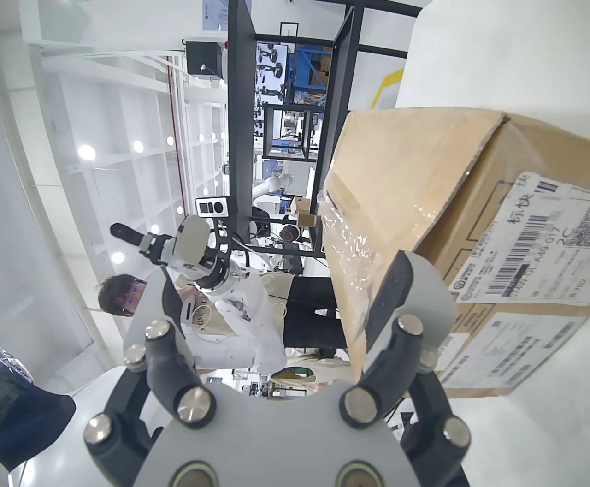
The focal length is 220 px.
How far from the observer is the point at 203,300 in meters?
1.014

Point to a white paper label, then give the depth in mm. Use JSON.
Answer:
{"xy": [521, 258], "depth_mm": 131}

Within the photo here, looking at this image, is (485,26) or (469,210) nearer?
(469,210)

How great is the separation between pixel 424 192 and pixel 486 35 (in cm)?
32.2

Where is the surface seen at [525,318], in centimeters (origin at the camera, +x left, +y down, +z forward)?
(-18.0, 5.7, 15.6)

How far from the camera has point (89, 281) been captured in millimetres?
3564

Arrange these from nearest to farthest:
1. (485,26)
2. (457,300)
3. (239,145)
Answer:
(457,300)
(485,26)
(239,145)

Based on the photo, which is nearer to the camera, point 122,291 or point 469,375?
point 469,375

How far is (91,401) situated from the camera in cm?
37.3

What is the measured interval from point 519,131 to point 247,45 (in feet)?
2.957

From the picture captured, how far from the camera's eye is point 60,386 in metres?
3.249

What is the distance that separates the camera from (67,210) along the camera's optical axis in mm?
3153

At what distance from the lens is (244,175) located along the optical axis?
0.893 meters

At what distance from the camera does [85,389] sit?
15.74 inches

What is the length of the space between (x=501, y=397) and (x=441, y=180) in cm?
26.4

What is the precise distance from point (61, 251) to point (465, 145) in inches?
193.87

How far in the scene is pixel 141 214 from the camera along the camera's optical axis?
15.898ft

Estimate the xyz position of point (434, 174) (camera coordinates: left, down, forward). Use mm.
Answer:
(-92, -43, 136)
